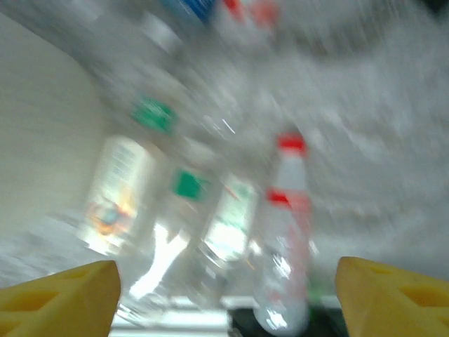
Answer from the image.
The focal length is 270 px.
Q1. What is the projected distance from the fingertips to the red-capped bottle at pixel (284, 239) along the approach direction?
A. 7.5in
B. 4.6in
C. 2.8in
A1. A

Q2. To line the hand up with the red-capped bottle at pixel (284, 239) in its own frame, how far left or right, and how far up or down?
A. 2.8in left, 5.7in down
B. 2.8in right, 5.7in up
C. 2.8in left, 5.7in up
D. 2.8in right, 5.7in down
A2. D

